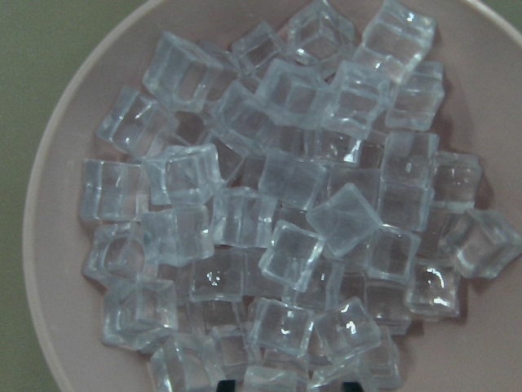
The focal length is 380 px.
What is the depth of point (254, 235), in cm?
15.8
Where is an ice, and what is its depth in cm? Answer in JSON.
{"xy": [243, 211], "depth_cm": 15.9}
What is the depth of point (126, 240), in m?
0.15
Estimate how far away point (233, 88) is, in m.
0.15
